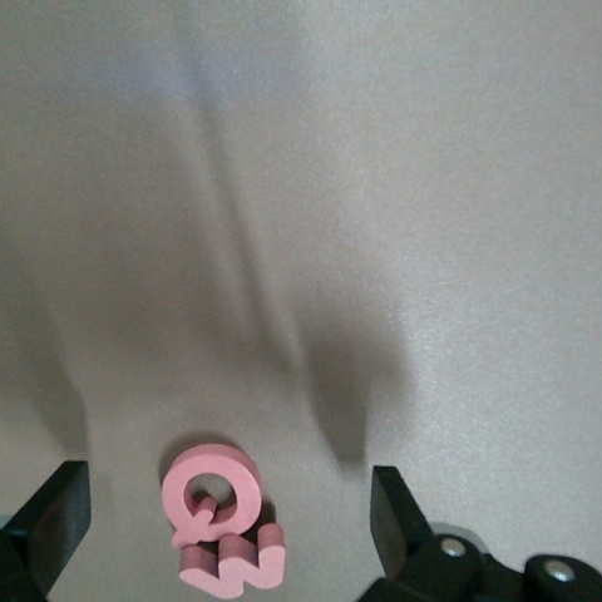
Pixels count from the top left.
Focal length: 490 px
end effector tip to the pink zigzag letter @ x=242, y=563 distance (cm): 2
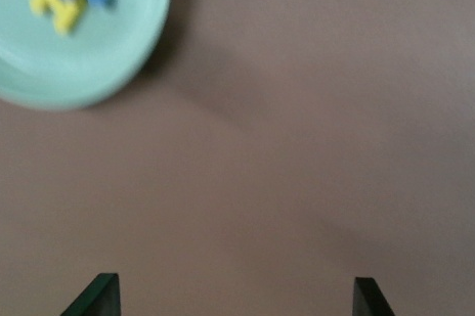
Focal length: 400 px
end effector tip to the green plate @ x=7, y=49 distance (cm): 25
